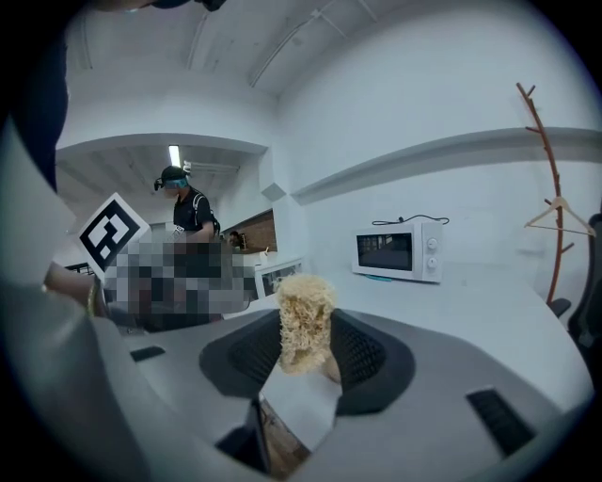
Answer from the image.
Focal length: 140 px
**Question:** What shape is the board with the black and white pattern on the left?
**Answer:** A square, tilted on its corner

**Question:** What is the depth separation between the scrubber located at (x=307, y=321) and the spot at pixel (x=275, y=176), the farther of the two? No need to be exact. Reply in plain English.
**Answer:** 1.5 m farther.

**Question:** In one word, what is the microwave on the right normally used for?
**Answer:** Heating

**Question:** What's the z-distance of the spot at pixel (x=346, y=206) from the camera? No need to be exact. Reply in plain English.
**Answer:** It's about 1.3 m away.

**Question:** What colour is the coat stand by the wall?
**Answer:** The coat stand is a reddish brown.

